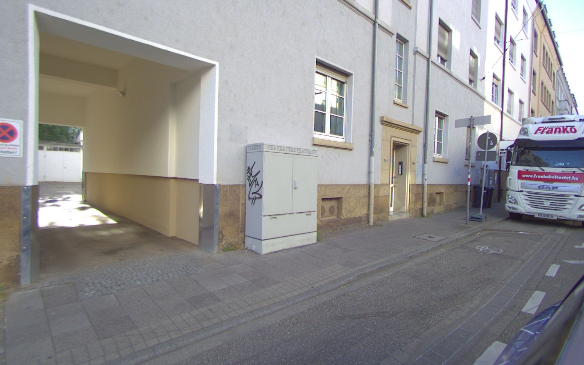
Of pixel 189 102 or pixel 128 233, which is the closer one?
pixel 189 102

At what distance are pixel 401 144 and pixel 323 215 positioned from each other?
4594 millimetres

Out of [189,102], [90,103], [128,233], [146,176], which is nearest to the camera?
[189,102]

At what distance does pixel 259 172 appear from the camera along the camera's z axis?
520cm

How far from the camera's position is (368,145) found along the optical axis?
8.27 meters

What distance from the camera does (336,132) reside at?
27.1 feet

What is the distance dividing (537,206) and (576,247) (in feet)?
13.7

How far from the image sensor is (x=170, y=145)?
6.22 meters

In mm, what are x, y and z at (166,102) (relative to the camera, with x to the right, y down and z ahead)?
(-2532, -1538, 6268)

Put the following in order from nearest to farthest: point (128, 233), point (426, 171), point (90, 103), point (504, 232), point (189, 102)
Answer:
point (189, 102) < point (128, 233) < point (504, 232) < point (426, 171) < point (90, 103)

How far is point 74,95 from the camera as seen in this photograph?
12.2 meters

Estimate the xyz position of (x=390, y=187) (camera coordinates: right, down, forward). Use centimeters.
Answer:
(371, 31, 1098)

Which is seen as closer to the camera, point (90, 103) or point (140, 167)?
point (140, 167)

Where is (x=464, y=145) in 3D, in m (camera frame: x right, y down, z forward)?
(7.92, -1.44, 13.57)

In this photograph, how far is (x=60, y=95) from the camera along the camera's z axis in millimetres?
11865

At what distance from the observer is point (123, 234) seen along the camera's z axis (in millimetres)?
6272

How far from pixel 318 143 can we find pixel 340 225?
2.05 meters

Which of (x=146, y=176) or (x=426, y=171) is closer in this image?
(x=146, y=176)

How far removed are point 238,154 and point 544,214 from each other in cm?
1075

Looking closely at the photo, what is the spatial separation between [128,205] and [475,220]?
10.7 m

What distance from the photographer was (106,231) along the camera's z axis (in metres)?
6.43

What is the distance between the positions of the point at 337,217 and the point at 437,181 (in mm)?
6199

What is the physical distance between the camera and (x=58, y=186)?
18.7 metres
